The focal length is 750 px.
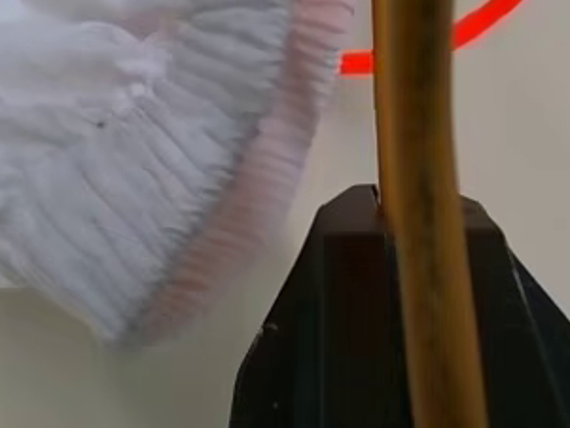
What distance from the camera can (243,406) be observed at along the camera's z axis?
6.6 centimetres

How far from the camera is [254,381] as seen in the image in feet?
0.220

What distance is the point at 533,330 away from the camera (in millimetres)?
68

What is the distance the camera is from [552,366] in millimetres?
66
